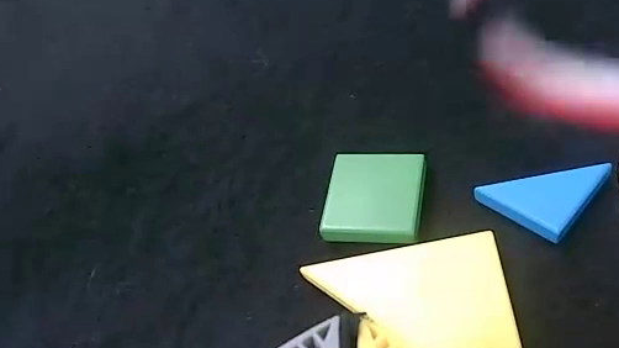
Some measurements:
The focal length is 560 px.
Toward the yellow triangle at (438,293), the light blue triangle at (544,201) needs a camera-frame move of 1.4 inches to the left, 1.1 inches down and 0.4 inches back.
Sliding the green square over to the yellow triangle at (438,293) would move it in the image in this vertical direction: down.
Carrying the light blue triangle at (544,201) to the green square means a horizontal move to the left in the frame.
